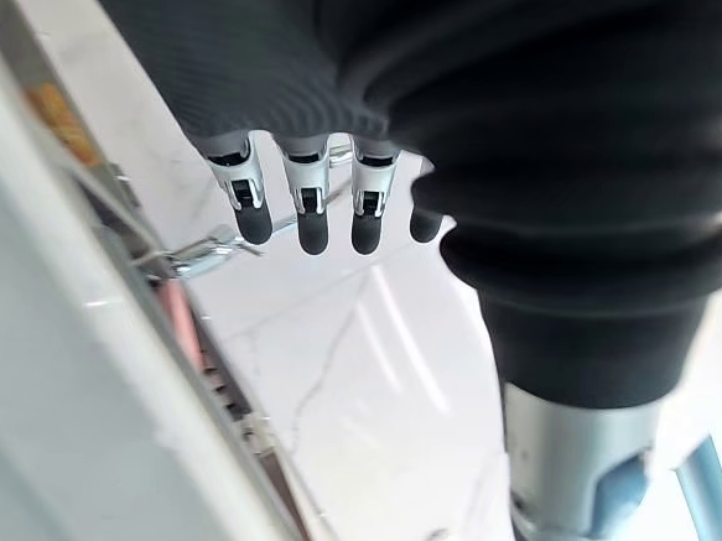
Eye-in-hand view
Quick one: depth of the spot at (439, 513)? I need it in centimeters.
around 72.0 centimetres

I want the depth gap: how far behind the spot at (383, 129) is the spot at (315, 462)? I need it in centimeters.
around 58.1 centimetres

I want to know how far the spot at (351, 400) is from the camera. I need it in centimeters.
around 67.7 centimetres

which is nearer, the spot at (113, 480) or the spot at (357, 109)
the spot at (357, 109)

